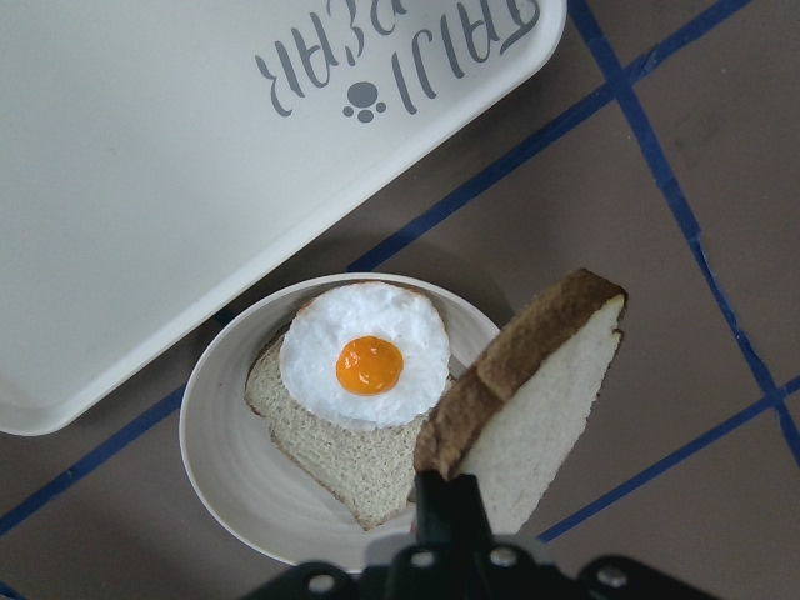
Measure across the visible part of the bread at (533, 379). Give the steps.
Physical size ≈ 7.0 cm
Endpoints: (474, 474), (598, 276)
Apparent size = √((598 - 474)² + (474 - 276)²) = 234 px
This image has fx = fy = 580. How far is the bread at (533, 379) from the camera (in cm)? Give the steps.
Distance from the camera = focal length · physical size / apparent size = 580 · 7.0 / 234 = 17.4 cm
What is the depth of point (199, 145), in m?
0.287
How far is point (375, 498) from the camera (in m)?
0.355
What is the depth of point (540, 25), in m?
0.282
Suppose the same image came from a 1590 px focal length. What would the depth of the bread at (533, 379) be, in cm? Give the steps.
Distance from the camera = focal length · physical size / apparent size = 1590 · 7.0 / 234 = 47.6 cm
